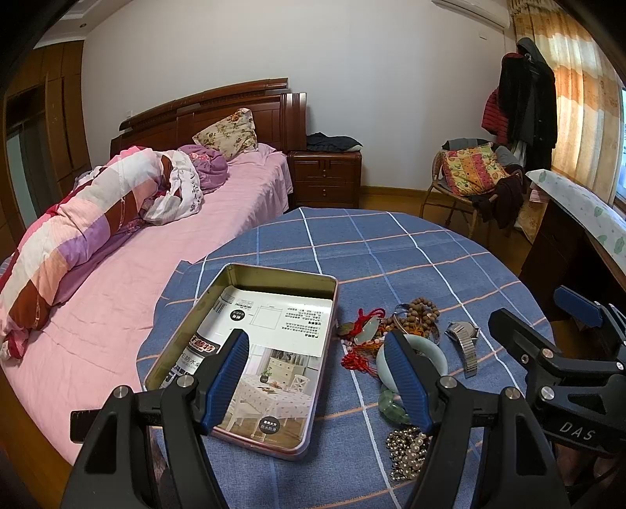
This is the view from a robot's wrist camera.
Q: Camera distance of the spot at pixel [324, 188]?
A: 172.0 cm
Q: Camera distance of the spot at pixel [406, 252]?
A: 39.0 cm
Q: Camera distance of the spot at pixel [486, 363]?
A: 22.1 cm
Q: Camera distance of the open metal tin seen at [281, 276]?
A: 30.1 cm
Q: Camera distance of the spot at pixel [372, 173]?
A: 200.8 cm
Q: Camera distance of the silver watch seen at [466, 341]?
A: 22.6 cm
